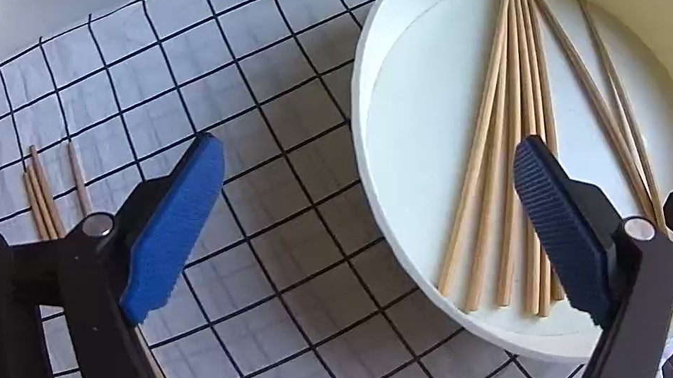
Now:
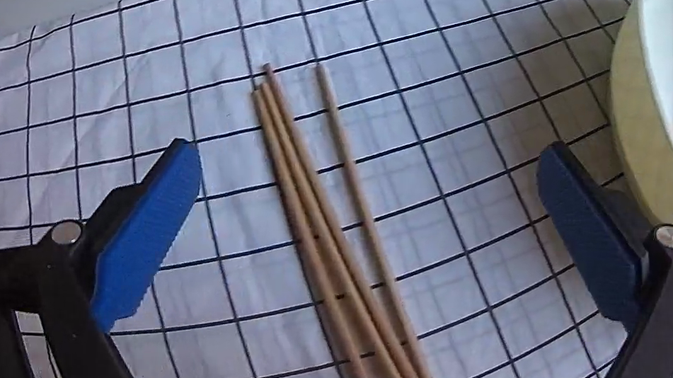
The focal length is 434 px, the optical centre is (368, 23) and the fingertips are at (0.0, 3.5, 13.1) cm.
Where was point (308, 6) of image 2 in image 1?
[59, 83]
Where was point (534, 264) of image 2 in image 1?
[286, 335]
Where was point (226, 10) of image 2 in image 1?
out of view
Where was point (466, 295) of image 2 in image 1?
[217, 364]
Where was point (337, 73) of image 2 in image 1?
[84, 149]
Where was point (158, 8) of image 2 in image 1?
out of view
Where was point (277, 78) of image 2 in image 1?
[39, 159]
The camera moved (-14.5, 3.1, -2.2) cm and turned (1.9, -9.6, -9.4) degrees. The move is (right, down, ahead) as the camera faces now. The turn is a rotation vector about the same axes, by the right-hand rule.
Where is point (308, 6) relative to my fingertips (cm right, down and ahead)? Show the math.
In image 1: (59, 83)
Lens distortion: too large to triangulate
Estimated depth ≈ 32.0 cm
Right of the camera = (x − centre x) × depth / focal length = (308 − 368) × 32.0 / 434 = -4.4 cm
Down from the camera = (y − centre y) × depth / focal length = (6 − 23) × 32.0 / 434 = -1.3 cm
From the fingertips = (right, down, depth) − fingertips = (-4.4, -1.3, 32.0) − (0.0, 3.5, 13.1) = (-4.4, -4.8, 18.9) cm
Between the fingers? no
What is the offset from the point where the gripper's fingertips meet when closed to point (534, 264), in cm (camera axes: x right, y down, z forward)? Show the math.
In image 1: (286, 335)
Lens distortion: too large to triangulate
Estimated depth ≈ 22.3 cm
Right of the camera ≈ 10.2 cm
Down from the camera ≈ 14.8 cm
From the fingertips = (right, down, depth) − fingertips = (10.2, 14.8, 22.3) − (0.0, 3.5, 13.1) = (10.2, 11.3, 9.2) cm
Between the fingers? no
